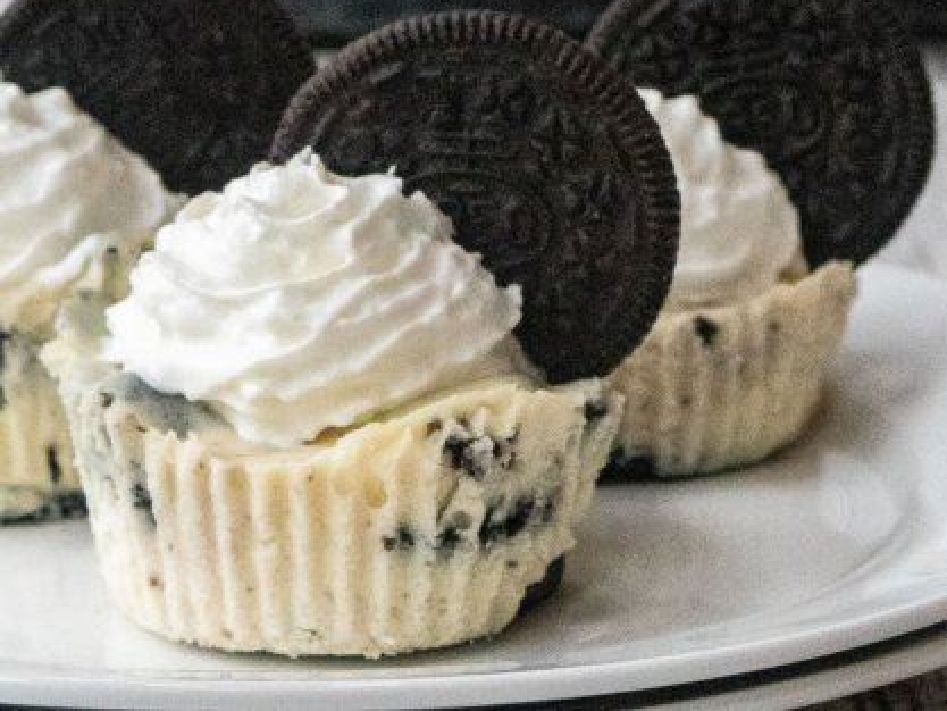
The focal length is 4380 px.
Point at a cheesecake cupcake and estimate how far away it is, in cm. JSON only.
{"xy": [378, 350], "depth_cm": 46.9}
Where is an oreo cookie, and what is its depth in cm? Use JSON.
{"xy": [512, 166], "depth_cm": 48.9}
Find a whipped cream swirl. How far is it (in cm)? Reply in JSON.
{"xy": [312, 300], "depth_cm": 47.5}
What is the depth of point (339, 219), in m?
0.480
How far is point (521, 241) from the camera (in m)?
0.490
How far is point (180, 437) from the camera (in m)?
0.468
